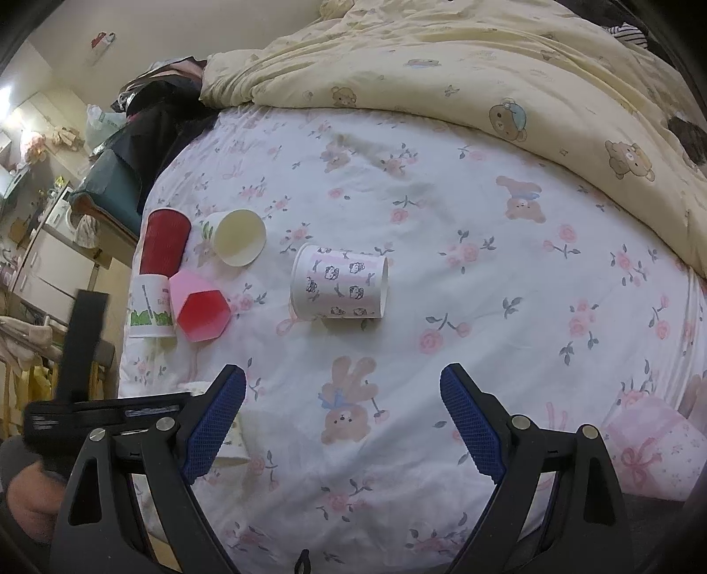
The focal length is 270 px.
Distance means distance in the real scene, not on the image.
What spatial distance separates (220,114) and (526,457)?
1.060 meters

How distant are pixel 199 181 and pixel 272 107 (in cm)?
27.3

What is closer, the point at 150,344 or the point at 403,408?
the point at 403,408

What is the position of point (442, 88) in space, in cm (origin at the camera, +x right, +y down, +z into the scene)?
(13.0, -26.7, 26.2)

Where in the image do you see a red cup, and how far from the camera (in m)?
[164,241], 0.357 m

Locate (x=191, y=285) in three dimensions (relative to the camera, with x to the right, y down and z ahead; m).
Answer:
(-0.170, -0.010, 0.274)

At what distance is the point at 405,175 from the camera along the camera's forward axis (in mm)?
298

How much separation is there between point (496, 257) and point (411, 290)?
0.283 feet

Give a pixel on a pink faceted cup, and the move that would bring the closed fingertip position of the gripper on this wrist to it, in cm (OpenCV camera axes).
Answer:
[201, 311], offset (-15.6, -1.6, 14.2)

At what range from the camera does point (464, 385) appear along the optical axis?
0.304 feet

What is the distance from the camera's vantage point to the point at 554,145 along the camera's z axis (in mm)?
198

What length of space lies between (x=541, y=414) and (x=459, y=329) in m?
0.101

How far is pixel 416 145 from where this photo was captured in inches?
12.08

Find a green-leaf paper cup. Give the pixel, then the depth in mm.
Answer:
(237,236), 305 mm

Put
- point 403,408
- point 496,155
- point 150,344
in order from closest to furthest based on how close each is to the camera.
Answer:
point 403,408
point 496,155
point 150,344

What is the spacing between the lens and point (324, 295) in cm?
21.3

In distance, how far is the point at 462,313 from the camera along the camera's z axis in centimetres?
21.4

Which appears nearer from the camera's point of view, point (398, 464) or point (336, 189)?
point (398, 464)

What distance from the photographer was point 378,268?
8.24 inches

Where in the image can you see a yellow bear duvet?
(486,58)

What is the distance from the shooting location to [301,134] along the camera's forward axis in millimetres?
442

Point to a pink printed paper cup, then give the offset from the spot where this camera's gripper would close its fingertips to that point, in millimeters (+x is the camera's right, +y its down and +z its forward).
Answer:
(340, 287), offset (-2, -41, 81)

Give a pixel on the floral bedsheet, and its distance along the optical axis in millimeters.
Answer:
(442, 212), 261 millimeters
